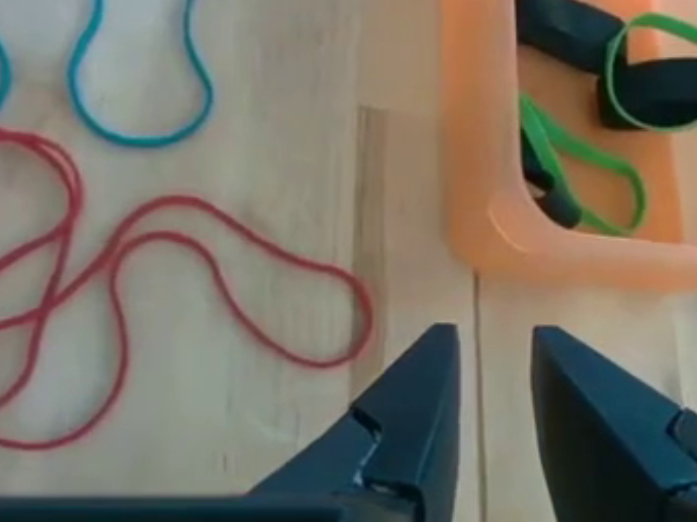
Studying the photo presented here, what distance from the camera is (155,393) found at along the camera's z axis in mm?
199

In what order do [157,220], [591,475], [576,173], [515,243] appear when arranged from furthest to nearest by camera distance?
[576,173] → [157,220] → [515,243] → [591,475]

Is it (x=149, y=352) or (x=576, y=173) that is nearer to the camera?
(x=149, y=352)

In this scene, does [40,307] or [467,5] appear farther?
[467,5]

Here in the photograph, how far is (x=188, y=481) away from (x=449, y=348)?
0.13 metres

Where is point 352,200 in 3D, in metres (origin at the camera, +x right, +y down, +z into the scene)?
(0.002, -0.021, 0.230)

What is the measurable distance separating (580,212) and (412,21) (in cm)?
10.0

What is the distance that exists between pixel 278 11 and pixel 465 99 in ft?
0.25

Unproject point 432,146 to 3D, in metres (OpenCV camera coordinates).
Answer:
(0.031, -0.042, 0.244)

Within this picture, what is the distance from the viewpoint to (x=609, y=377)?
0.269 ft

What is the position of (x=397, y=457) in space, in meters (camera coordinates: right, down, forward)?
(0.005, 0.019, 0.064)

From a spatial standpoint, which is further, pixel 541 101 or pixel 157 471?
pixel 541 101

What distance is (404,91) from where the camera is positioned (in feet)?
0.81

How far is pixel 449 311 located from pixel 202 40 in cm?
12.3

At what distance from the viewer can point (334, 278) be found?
0.22 metres

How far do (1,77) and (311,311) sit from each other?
0.11 metres

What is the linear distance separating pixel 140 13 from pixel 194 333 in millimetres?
107

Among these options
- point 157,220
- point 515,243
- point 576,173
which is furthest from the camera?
point 576,173

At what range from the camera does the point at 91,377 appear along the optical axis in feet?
0.64

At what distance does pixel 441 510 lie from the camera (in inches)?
2.80

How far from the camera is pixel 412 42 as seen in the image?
0.835 feet

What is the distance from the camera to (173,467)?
195mm

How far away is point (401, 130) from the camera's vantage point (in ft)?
0.80
